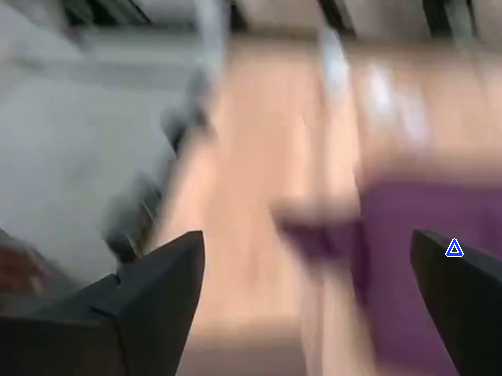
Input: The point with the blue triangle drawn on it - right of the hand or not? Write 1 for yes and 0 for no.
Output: 1
